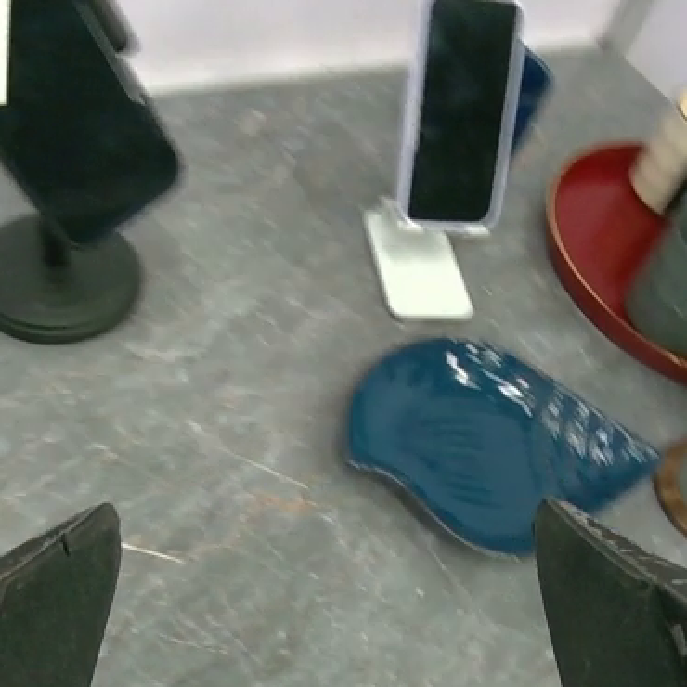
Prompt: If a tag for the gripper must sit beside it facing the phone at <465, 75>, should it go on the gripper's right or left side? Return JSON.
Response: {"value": "right"}

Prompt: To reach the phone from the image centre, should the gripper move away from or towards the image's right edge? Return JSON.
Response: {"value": "towards"}

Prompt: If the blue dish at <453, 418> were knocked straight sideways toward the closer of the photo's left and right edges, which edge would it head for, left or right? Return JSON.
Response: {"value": "right"}

